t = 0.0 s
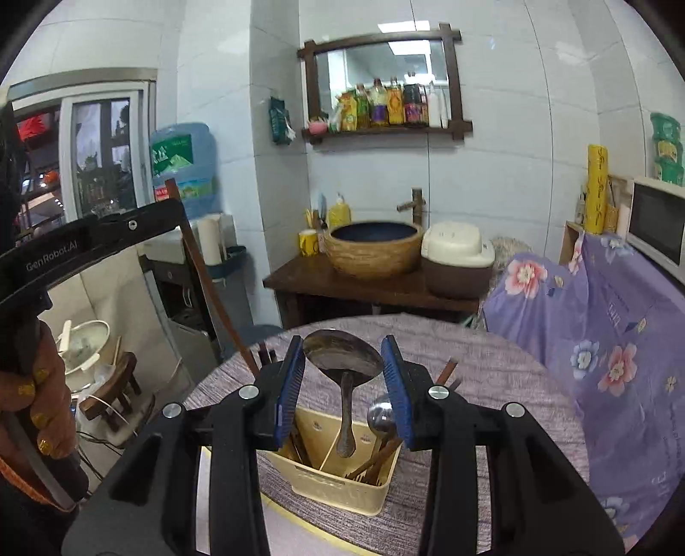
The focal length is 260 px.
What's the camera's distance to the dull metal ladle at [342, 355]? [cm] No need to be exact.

about 12 cm

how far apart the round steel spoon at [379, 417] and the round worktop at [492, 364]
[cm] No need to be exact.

about 38 cm

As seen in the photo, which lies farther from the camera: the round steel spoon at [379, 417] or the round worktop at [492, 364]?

the round worktop

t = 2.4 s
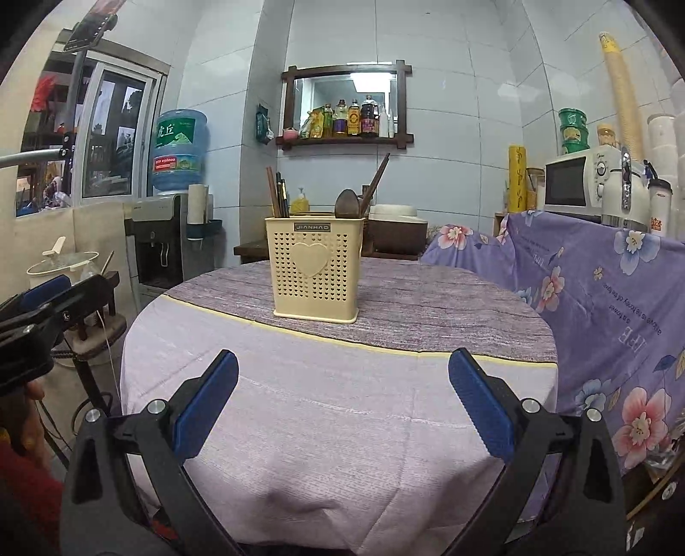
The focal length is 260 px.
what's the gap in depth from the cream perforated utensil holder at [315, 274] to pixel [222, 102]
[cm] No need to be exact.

about 62 cm

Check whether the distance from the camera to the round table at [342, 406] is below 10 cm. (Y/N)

N

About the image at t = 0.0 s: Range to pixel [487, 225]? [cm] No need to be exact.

about 104 cm

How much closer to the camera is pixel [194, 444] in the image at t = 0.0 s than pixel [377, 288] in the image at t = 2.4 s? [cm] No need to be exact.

50 cm

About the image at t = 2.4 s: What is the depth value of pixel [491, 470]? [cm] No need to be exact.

about 13 cm

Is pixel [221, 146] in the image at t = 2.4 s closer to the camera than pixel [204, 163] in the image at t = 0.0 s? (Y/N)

N

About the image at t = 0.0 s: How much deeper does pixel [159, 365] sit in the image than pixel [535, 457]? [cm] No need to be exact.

about 93 cm

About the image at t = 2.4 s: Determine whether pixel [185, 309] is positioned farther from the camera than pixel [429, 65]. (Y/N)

N

